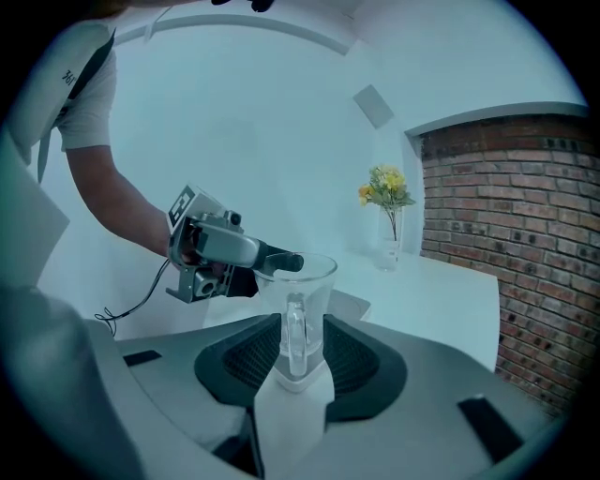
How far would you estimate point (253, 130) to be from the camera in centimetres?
42.5

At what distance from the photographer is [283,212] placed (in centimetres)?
52.1

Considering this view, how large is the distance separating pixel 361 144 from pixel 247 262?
0.808 metres

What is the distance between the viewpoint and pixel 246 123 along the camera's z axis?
409 mm

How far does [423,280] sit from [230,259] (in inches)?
18.77

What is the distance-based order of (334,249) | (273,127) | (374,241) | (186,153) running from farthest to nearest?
(374,241) → (334,249) → (273,127) → (186,153)

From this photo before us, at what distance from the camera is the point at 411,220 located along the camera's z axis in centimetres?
61.9

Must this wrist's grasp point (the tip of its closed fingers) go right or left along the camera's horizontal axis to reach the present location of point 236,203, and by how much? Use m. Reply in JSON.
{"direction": "left", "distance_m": 0.214}

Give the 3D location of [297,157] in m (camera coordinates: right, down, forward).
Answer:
(-0.013, -0.336, 0.506)

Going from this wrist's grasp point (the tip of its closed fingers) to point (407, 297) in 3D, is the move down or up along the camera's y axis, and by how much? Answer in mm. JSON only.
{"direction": "down", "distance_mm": 76}

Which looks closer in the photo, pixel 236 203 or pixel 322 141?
pixel 236 203

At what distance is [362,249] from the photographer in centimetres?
66.1

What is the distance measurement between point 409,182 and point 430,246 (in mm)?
373

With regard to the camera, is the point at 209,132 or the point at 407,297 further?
the point at 209,132

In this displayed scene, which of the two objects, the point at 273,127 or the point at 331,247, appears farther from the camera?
the point at 331,247

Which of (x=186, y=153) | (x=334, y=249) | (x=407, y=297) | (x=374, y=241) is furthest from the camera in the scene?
(x=374, y=241)

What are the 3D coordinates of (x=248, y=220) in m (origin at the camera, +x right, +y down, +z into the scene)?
(-0.183, -0.076, 0.476)

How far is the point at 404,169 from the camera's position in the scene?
0.560 meters

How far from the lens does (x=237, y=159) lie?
42.7 centimetres

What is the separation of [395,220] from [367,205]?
342 millimetres

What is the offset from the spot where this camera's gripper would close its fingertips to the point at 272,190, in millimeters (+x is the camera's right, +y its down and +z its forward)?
(-98, -241, 385)

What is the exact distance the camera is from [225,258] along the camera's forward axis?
0.379 ft

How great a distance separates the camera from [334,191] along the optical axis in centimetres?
59.2

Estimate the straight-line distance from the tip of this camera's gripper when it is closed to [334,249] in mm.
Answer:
557

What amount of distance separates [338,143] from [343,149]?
3.5 centimetres

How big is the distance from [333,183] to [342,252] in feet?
1.030

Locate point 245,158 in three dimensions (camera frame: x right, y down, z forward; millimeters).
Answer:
(-197, -294, 436)
